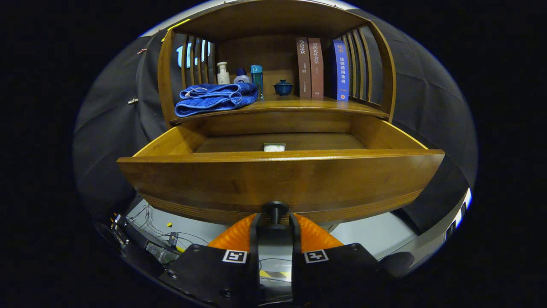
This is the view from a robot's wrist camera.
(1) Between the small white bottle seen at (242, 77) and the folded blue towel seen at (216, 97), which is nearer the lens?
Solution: The folded blue towel, it seems.
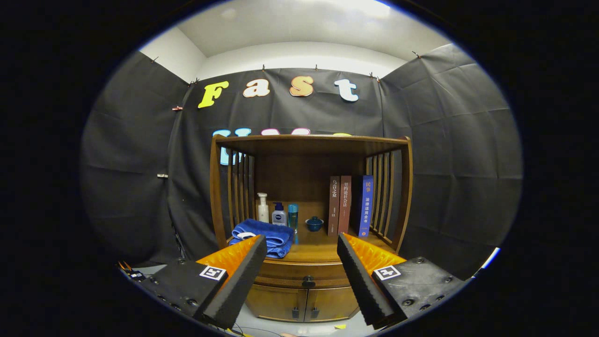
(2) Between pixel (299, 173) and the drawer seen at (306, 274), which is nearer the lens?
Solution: The drawer seen at (306, 274), it seems.
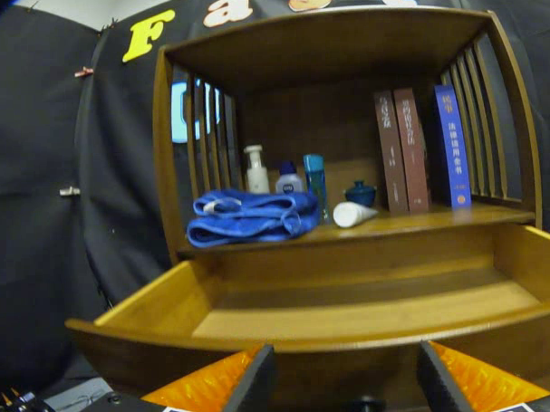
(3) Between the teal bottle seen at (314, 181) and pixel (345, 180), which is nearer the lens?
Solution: The teal bottle seen at (314, 181), it seems.
